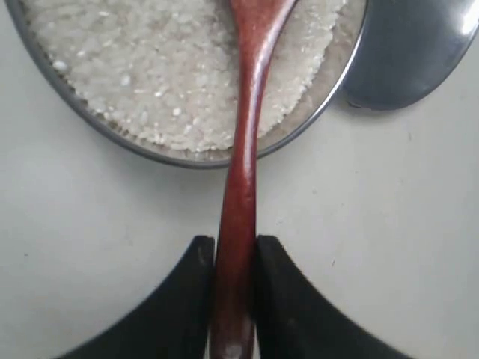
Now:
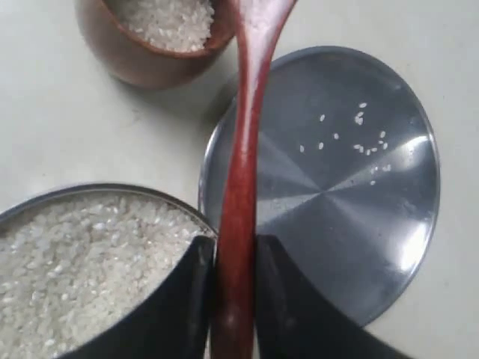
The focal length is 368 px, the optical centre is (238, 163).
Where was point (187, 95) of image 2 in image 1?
out of view
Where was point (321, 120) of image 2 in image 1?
out of view
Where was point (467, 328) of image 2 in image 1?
[459, 145]
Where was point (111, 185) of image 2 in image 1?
out of view
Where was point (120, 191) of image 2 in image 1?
out of view
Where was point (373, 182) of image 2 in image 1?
out of view
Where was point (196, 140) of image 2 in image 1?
out of view
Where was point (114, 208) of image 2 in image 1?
out of view
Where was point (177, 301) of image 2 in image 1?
on the gripper
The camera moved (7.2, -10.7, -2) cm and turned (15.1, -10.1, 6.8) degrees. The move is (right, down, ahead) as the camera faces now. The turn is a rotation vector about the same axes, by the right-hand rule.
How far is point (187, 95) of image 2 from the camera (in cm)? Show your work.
Match in image 1: out of view, so can't triangulate
Depth ≈ 23.0 cm
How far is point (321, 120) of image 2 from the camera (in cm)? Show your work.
Match in image 1: out of view, so can't triangulate
Depth ≈ 26.5 cm
